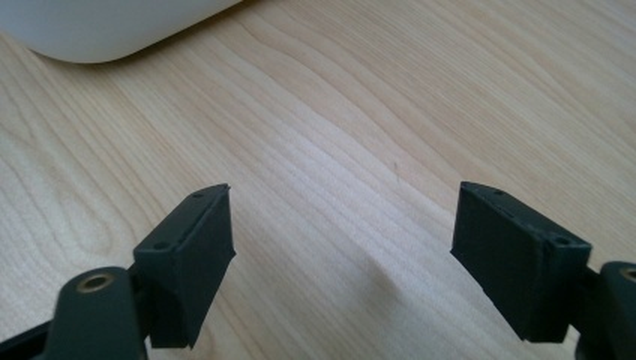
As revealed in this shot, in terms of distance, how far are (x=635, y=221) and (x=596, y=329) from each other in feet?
0.46

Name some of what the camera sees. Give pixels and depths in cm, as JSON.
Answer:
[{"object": "bin", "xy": [113, 29], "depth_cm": 12.6}]

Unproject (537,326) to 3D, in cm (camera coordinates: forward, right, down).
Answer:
(6.8, 4.6, 3.1)

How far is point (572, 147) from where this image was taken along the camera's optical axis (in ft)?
0.56

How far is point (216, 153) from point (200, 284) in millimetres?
72

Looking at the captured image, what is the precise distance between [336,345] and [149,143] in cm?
10.5

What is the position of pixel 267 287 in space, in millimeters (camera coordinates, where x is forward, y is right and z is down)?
(114, -17, 38)

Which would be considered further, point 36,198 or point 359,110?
point 359,110

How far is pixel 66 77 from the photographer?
0.453 feet

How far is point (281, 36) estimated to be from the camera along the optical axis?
171 mm

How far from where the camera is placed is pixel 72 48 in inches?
5.02

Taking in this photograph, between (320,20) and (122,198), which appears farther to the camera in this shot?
(320,20)

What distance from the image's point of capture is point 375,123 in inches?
6.13

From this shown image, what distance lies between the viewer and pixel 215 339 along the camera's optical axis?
0.342 feet

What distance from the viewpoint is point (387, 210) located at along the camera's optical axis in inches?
5.35

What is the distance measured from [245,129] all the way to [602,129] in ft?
0.64

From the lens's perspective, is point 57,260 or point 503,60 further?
point 503,60

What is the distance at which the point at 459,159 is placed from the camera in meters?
0.15
